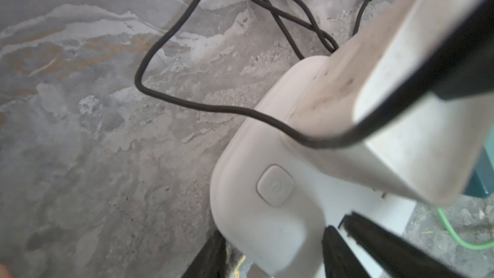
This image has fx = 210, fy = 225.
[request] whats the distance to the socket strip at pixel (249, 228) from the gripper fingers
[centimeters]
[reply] Around 1.4 cm
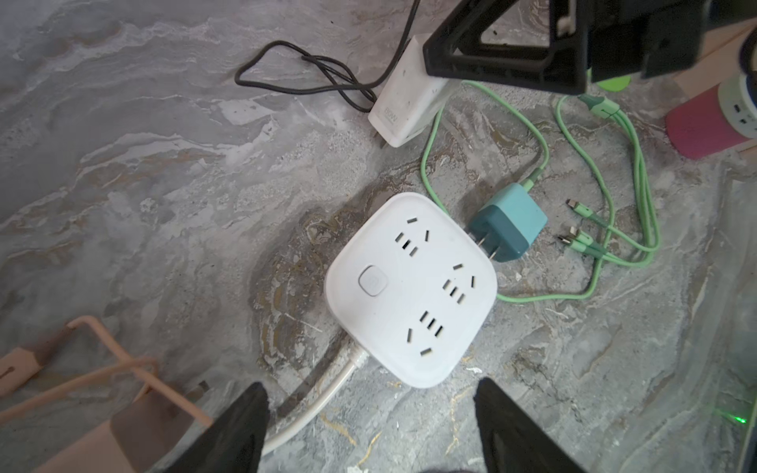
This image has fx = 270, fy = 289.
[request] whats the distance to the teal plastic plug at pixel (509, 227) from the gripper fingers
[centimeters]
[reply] Around 15.7 cm
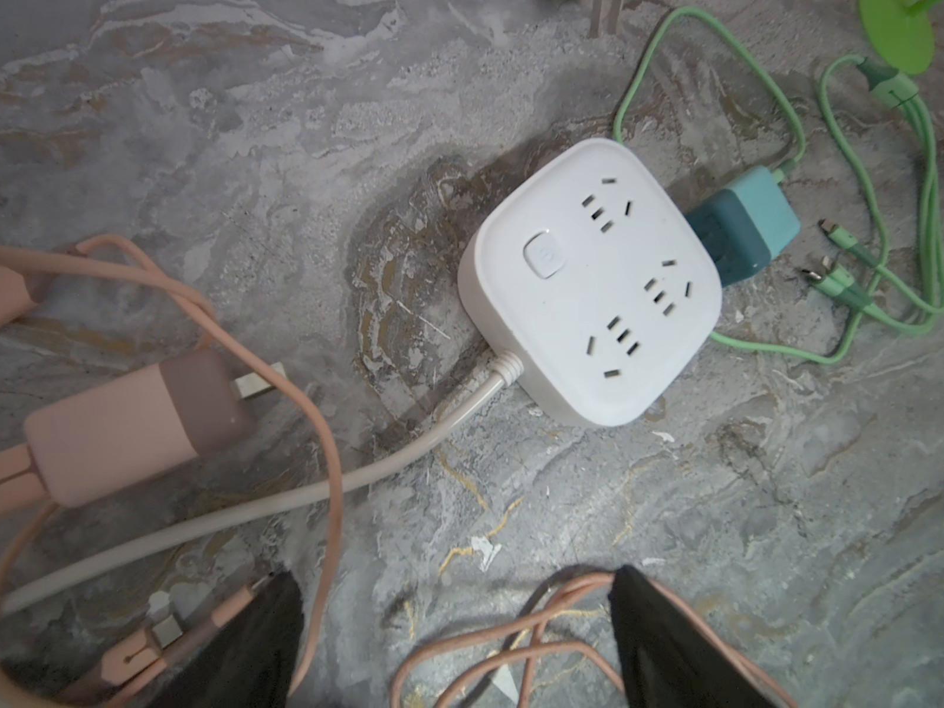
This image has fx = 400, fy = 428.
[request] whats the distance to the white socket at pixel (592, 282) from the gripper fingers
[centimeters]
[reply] Around 11.8 cm
